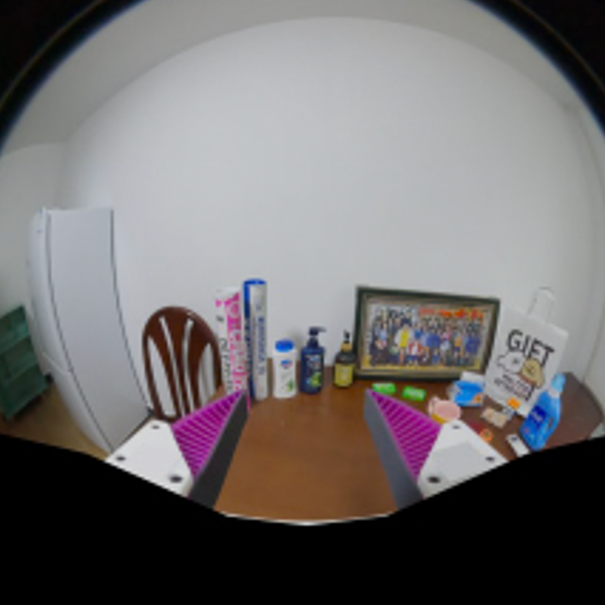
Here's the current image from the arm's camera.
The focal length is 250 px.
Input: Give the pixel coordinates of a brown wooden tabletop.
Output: [302, 453]
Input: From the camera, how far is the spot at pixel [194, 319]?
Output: Approx. 99.0 centimetres.
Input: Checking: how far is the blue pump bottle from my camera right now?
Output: Approx. 79.7 centimetres.
